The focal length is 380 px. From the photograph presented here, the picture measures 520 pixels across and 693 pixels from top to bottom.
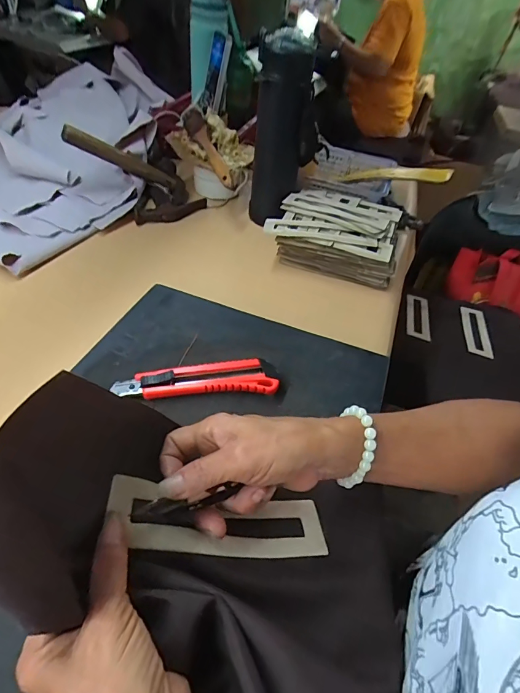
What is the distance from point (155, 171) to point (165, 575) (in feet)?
1.999

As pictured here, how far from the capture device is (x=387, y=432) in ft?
0.885

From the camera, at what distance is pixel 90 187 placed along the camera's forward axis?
0.629 m

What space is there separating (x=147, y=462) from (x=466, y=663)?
20.6cm

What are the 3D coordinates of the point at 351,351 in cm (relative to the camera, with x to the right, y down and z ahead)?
(10.3, 0.5, 43.2)

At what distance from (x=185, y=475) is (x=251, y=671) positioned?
0.104 meters

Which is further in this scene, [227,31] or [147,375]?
[227,31]

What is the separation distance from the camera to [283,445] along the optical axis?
0.237m

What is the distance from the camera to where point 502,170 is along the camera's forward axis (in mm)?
822

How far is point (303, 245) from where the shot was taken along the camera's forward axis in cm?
53.4

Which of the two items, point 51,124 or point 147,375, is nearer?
point 147,375

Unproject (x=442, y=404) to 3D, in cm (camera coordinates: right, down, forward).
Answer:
(14.7, 4.7, 30.8)

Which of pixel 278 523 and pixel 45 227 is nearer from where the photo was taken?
pixel 278 523

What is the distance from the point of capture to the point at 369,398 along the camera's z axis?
0.383 metres

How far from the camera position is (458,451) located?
0.933 feet

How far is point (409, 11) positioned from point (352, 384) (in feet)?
4.779

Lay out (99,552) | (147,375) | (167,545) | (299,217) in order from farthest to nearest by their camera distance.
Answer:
(299,217), (147,375), (167,545), (99,552)

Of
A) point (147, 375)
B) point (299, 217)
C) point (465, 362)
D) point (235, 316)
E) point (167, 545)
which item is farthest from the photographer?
point (465, 362)

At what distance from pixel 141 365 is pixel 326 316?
1.064ft

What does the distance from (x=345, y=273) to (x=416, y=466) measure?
0.330 metres

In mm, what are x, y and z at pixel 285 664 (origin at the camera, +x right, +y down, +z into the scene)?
(14, 170, 205)

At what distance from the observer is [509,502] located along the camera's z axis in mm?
215

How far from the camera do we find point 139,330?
41.6 centimetres
